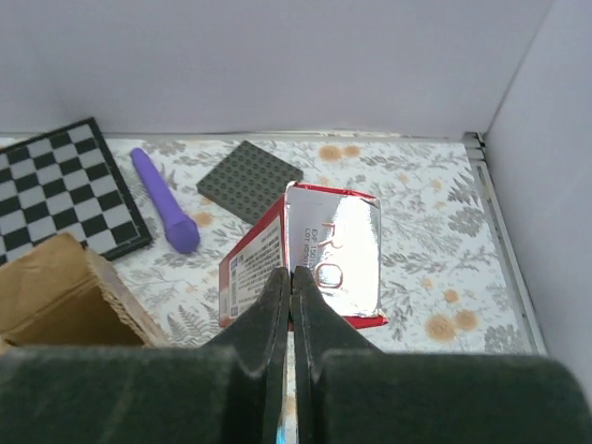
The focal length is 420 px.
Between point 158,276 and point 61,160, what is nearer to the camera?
point 158,276

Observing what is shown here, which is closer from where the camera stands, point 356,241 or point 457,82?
point 356,241

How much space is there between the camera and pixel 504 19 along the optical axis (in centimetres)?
62.6

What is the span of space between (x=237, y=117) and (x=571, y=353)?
638 mm

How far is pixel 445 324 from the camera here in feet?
1.913

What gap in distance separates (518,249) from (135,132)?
2.333ft

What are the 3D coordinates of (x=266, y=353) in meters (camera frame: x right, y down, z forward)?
(-0.005, 0.024, 0.077)

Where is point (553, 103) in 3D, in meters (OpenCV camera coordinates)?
(0.369, -0.170, 0.598)

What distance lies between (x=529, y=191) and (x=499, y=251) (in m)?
0.104

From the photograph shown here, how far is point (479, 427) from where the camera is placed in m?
0.030

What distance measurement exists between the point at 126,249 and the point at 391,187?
43.9cm

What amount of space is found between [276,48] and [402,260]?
38.6 centimetres

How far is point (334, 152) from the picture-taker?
76.4 cm

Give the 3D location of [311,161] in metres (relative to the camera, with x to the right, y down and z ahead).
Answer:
(0.028, -0.108, 0.752)

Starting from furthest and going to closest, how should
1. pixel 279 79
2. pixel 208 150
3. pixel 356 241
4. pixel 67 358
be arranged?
pixel 208 150 > pixel 279 79 > pixel 356 241 > pixel 67 358

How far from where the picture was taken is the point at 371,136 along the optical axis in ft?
2.604

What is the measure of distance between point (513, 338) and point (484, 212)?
21.3 centimetres

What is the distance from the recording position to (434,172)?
29.22 inches

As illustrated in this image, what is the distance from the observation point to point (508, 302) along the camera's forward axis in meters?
0.603

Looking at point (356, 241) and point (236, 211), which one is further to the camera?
point (236, 211)

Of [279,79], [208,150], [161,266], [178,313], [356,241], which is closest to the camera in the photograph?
[356,241]

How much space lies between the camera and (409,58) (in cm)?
68.3

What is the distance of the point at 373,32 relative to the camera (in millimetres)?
647
